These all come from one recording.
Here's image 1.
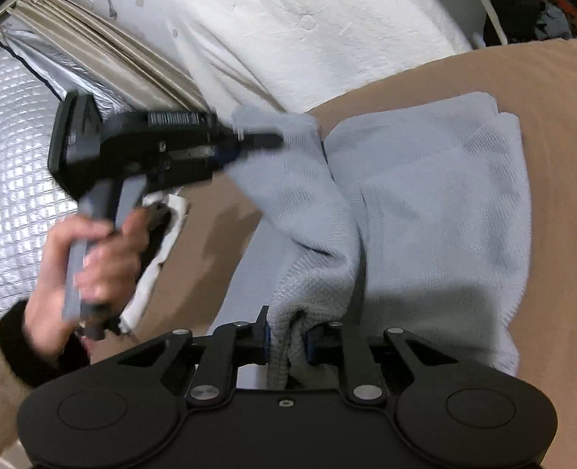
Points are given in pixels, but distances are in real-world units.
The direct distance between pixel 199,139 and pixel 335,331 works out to 18 centimetres.
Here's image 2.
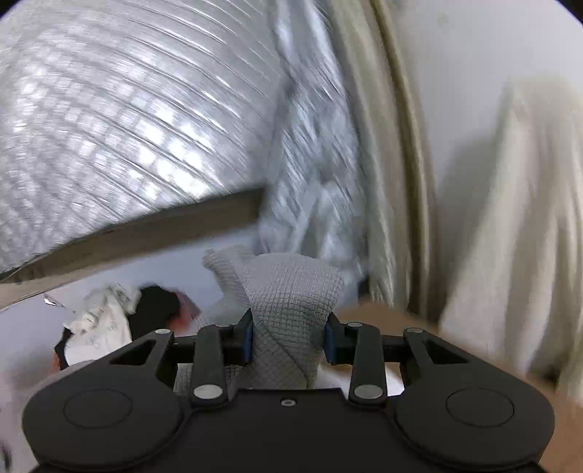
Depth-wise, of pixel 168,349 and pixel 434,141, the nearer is pixel 168,349.
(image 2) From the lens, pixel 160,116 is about 64 centimetres away.
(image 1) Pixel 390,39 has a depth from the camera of 50 centimetres.
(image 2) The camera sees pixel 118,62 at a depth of 54 centimetres.
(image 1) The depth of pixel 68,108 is 19 centimetres.
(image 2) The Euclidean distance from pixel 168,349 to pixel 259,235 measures 87 centimetres.
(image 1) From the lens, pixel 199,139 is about 21 centimetres away.
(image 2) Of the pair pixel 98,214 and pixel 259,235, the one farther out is pixel 259,235.
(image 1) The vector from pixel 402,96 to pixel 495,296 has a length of 34 centimetres.
